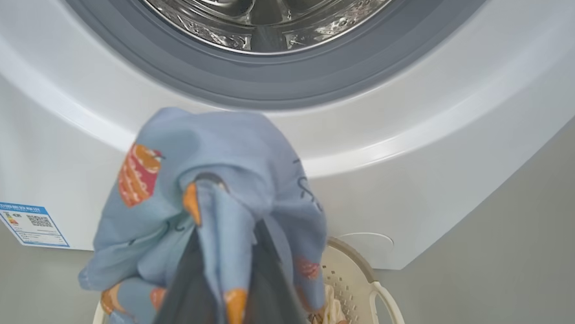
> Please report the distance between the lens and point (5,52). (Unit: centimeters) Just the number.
20
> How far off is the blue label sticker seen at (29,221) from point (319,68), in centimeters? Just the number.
38
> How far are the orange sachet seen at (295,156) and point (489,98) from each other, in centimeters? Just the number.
Orange sachet not visible
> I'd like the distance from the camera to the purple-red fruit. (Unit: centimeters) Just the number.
No purple-red fruit visible
